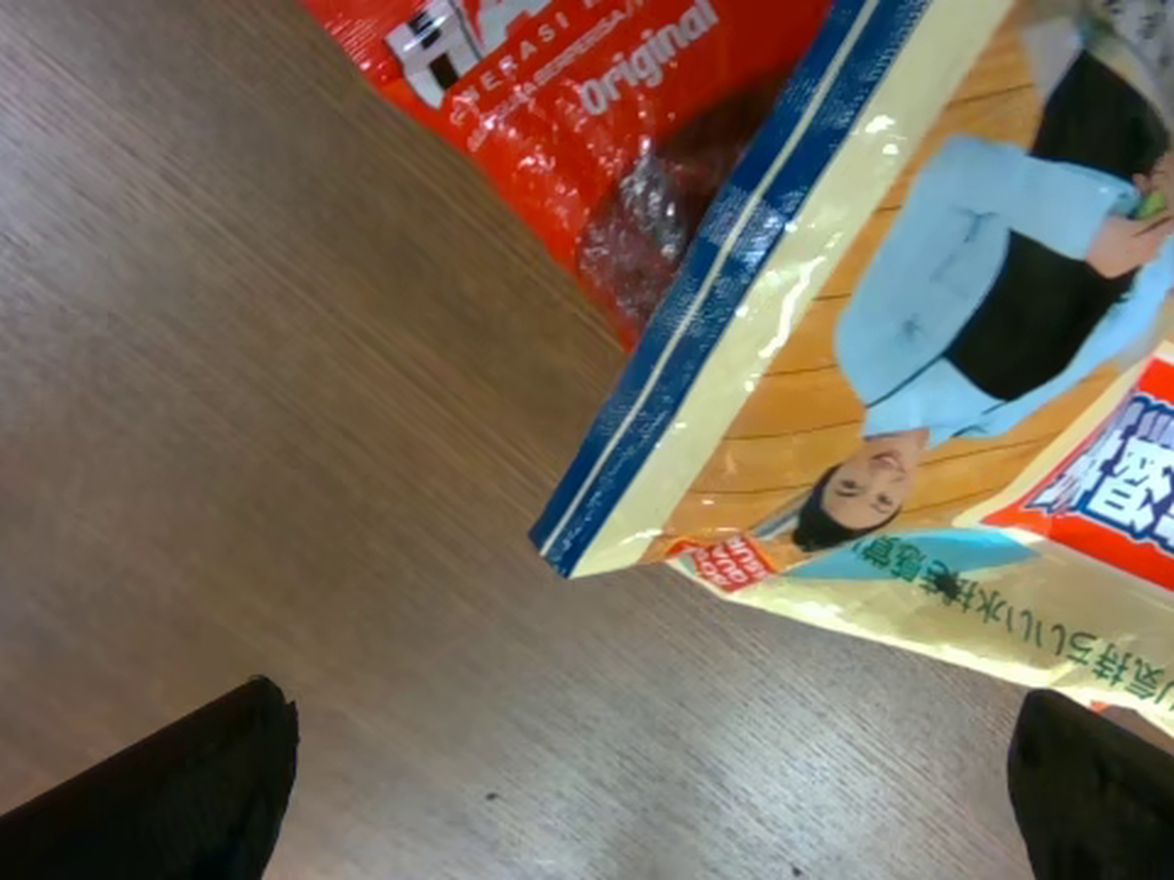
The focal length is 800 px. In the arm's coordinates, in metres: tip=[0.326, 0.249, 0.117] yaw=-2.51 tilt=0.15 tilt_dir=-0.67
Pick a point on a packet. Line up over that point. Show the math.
Packet: pixel (913, 443)
Where the gripper would land: (660, 552)
Offset right in the image: about 0.042 m
Offset up in the image: about 0.021 m
Image right, in the arm's axes = (cos(yaw), sin(yaw)) = (cos(-2.51), sin(-2.51)) = (-0.807, -0.590)
Image up, in the arm's axes = (-sin(yaw), cos(yaw)) = (0.590, -0.807)
Move = offset right * image right + offset up * image up = 0.042 * (-0.807, -0.590) + 0.021 * (0.590, -0.807) = (-0.022, -0.042) m
Goal = tip + move = (0.326, 0.249) + (-0.022, -0.042) = (0.304, 0.207) m
Length of the move = sqrt((-0.022)^2 + (-0.042)^2) = 0.047 m
Lined up to begin with (within 0.02 m)? 0.047 >= 0.02, so no
